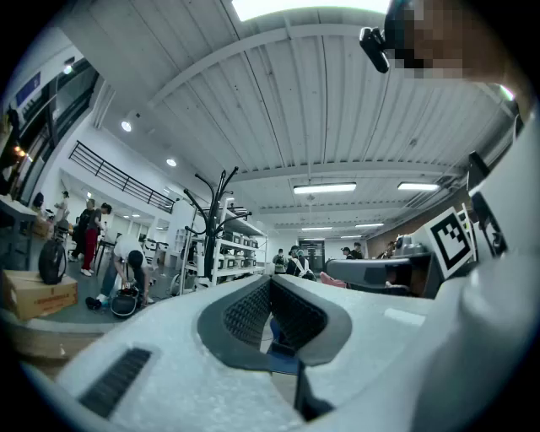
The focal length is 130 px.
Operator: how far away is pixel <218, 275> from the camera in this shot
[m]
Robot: around 1.50 meters
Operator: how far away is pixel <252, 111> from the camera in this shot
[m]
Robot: around 1.37 meters
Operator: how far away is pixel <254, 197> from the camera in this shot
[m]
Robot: around 3.59 meters
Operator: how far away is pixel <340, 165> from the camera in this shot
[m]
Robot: around 2.07 meters
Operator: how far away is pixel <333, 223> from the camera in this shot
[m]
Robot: around 4.38 meters
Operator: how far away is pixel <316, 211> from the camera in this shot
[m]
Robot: around 3.83 meters
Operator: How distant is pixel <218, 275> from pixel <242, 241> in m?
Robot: around 1.00 meters
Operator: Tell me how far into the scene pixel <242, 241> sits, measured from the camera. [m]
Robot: around 2.47 meters
